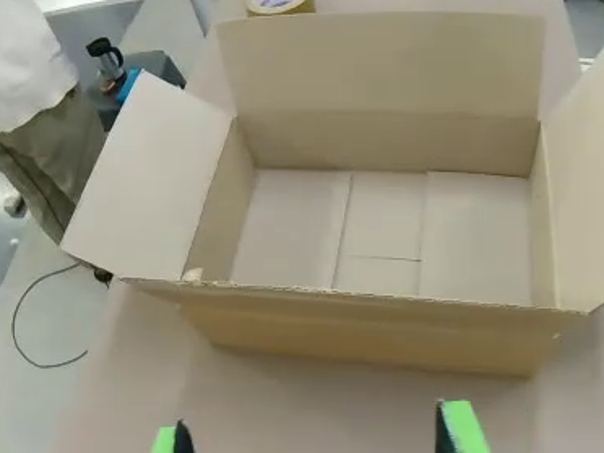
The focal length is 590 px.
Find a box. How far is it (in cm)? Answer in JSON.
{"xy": [387, 205], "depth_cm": 68.1}
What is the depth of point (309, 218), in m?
0.695
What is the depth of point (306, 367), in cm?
60.1
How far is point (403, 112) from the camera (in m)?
0.622
